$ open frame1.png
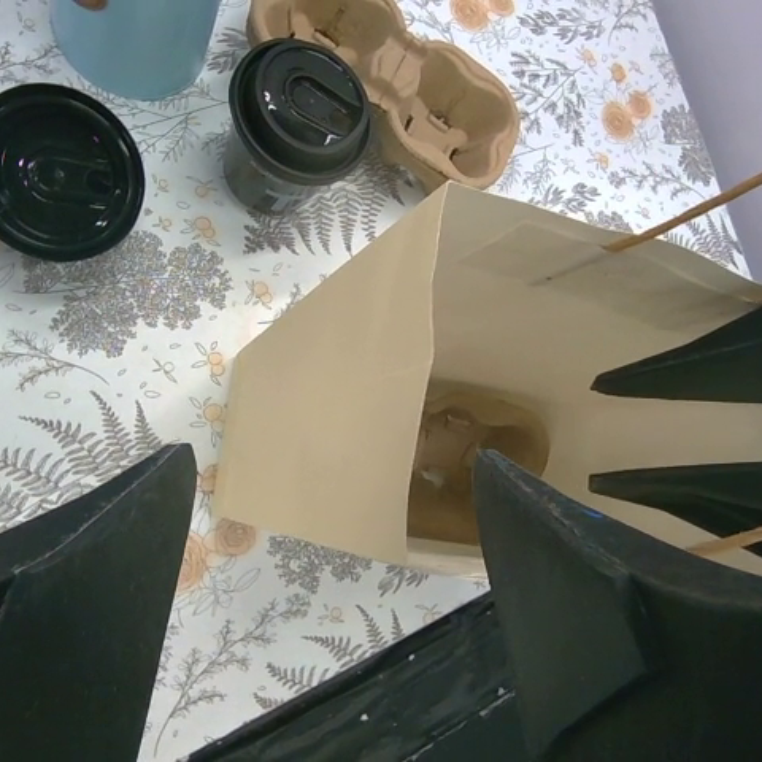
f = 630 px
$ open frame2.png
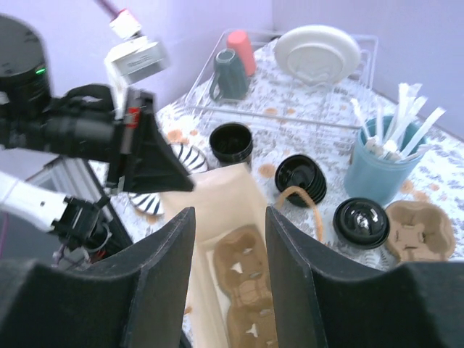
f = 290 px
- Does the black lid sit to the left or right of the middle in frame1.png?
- left
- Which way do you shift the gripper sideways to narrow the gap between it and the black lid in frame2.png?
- right
